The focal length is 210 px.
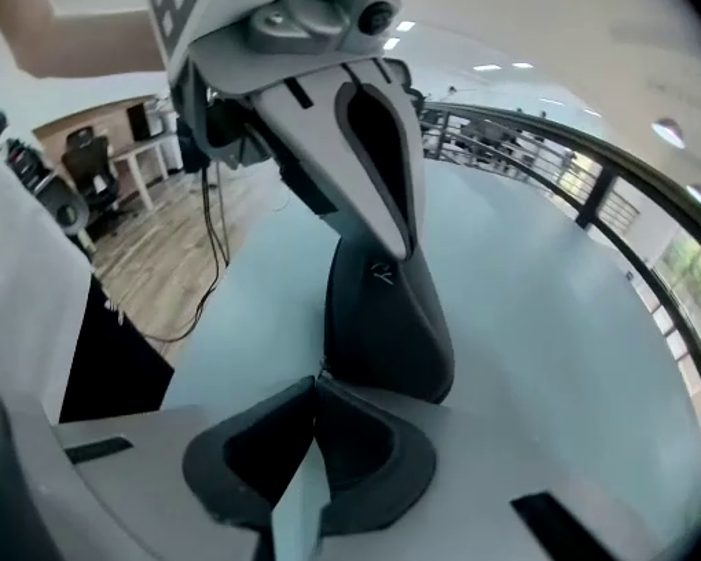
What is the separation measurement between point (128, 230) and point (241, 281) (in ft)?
8.417

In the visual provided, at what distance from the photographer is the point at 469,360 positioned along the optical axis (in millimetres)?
150

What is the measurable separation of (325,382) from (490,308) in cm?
18.3

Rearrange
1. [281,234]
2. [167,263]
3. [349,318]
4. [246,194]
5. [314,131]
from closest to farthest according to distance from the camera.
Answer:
1. [314,131]
2. [349,318]
3. [281,234]
4. [167,263]
5. [246,194]

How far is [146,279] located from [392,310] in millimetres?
1732

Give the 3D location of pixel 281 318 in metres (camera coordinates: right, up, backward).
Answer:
(-0.056, -0.031, -0.160)

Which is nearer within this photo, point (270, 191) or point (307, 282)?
point (307, 282)

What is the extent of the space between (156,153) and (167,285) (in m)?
2.824

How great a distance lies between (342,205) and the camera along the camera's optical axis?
0.329 feet

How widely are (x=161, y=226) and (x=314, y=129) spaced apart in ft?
7.677

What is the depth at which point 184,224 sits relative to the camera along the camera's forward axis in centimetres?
153.6

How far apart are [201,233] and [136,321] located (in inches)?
36.05

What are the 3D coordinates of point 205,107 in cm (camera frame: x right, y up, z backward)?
(-7.2, 9.1, -7.2)

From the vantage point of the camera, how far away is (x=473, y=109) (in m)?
1.013

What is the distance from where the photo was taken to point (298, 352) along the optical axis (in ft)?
0.465

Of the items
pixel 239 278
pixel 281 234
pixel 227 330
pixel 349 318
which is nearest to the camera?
pixel 349 318

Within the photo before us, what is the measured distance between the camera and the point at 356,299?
108 mm

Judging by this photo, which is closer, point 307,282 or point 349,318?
point 349,318

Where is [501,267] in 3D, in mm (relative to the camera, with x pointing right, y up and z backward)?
(189, 16, -238)

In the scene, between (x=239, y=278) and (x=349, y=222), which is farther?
(x=239, y=278)

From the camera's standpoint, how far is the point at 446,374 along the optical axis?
0.099 meters

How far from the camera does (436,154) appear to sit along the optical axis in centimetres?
160.9

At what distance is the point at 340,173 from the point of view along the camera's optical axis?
0.304ft
